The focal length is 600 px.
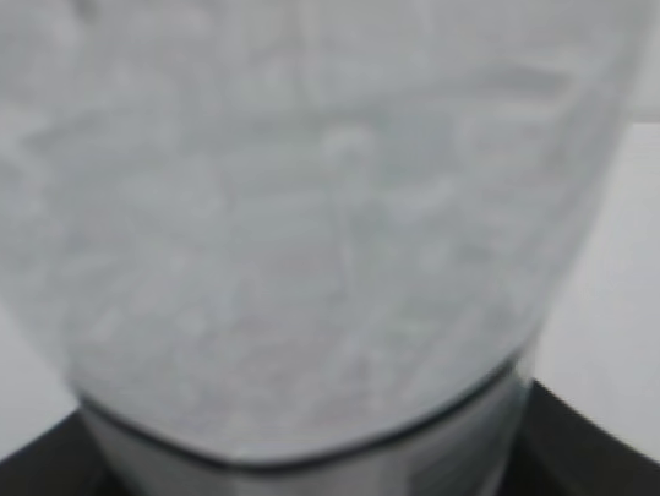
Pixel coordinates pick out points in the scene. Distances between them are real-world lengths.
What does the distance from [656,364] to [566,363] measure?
37 mm

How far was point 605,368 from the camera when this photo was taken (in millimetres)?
263

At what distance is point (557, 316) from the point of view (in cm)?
28.8

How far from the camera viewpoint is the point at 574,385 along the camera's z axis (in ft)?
0.843

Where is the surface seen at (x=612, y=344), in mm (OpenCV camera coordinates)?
(125, 43, 273)

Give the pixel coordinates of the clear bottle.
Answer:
[294, 192]

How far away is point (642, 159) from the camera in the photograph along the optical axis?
0.391 metres

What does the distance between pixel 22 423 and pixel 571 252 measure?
0.901 ft

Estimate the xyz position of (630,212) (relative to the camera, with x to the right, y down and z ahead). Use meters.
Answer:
(0.171, -0.021, 0.347)

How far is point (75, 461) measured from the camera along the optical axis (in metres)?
0.074

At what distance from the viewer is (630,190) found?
0.365 metres

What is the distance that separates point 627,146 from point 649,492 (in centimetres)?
38.7

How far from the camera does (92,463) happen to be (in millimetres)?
74

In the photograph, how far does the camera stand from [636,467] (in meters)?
0.070
